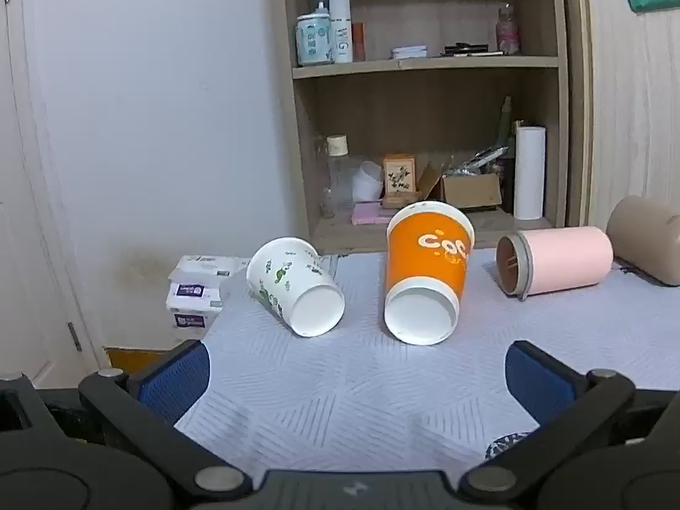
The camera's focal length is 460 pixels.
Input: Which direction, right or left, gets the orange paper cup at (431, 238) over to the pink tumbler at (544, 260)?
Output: right
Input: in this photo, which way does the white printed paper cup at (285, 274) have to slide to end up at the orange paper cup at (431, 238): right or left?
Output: right
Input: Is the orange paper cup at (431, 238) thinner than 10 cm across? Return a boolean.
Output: true
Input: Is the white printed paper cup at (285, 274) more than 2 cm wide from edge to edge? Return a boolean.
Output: true
